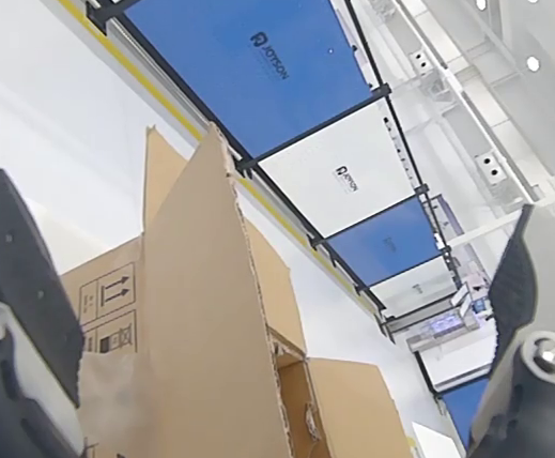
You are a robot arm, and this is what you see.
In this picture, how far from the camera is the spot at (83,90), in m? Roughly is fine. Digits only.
2.0
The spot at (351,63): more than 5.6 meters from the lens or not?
No
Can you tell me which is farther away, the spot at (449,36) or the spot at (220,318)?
spot at (449,36)
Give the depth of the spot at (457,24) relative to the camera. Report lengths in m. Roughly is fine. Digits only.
9.0
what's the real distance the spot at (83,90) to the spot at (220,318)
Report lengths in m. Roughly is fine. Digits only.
2.0
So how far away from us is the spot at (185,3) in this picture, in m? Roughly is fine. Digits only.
2.4
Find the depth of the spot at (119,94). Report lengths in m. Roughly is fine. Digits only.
2.3
